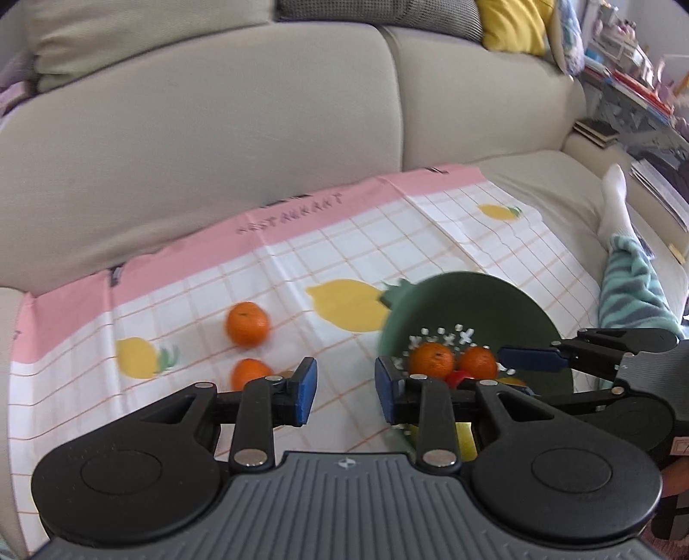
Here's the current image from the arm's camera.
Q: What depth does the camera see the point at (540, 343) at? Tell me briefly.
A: Its depth is about 28.4 cm.
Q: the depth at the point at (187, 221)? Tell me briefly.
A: I'd estimate 43.6 cm.
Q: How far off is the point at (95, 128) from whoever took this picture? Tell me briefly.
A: Approximately 30.3 cm.
